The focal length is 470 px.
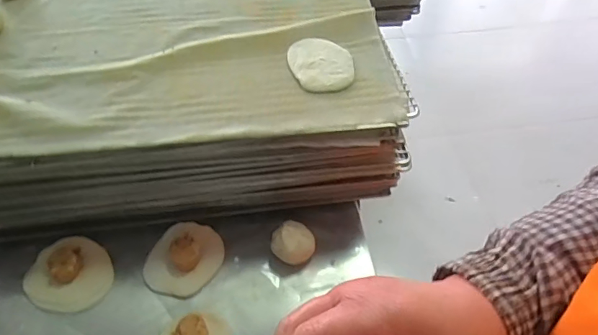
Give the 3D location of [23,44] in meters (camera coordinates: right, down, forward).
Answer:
(-0.383, -0.171, 0.646)

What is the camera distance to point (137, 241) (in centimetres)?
61.6

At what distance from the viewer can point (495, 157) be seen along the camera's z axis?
5.326 ft

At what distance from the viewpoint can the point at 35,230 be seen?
603 mm

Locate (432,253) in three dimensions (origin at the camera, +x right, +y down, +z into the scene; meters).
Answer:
(0.419, 0.270, 1.459)

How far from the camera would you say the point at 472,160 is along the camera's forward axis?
5.381 feet

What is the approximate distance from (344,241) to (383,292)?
0.38 meters

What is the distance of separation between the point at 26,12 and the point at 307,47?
431 mm

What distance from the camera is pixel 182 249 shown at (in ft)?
1.90

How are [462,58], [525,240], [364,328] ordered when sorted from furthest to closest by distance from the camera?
[462,58] > [525,240] > [364,328]

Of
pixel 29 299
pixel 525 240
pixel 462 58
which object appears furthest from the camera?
pixel 462 58

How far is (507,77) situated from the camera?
210.9 cm

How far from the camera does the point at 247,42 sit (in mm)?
622

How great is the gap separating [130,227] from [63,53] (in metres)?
0.25

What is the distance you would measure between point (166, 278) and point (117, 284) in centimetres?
6.2

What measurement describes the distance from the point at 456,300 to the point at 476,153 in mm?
1514

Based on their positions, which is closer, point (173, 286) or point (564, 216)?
point (564, 216)

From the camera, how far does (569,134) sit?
5.223ft

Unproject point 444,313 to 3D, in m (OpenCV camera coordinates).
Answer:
(0.074, 0.074, 0.234)

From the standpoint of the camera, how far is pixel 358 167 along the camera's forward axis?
580 millimetres

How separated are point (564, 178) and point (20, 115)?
5.187ft

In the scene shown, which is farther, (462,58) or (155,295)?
(462,58)
